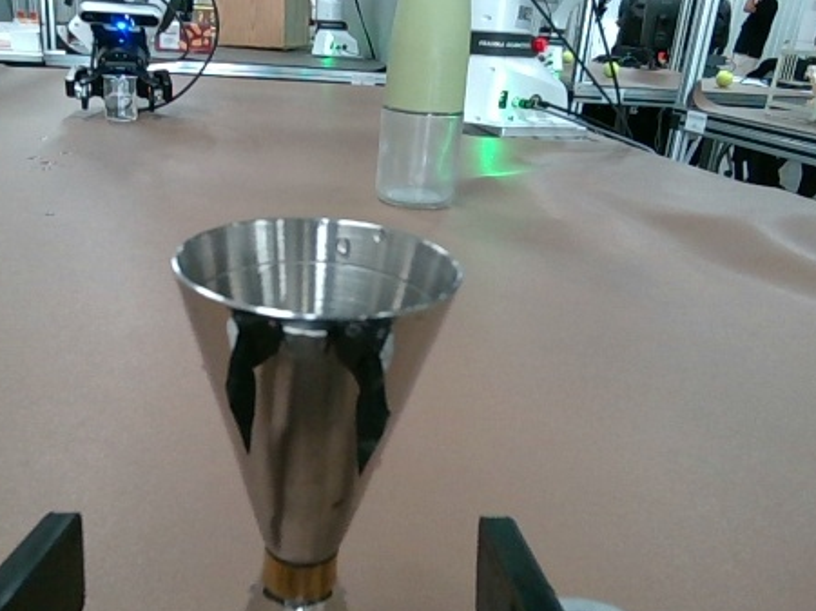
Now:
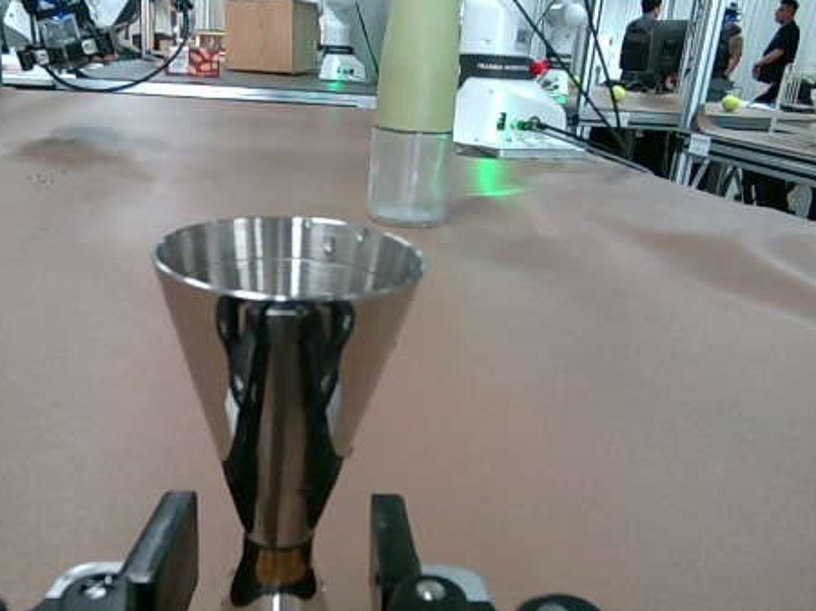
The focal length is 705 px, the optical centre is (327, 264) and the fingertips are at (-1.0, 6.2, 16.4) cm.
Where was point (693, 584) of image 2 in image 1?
[736, 577]
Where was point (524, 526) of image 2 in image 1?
[553, 522]
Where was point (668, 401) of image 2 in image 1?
[692, 387]
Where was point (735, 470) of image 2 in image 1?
[766, 457]
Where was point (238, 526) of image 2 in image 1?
[258, 541]
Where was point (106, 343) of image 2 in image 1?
[122, 334]
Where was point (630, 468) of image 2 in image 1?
[658, 458]
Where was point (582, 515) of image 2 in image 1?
[612, 509]
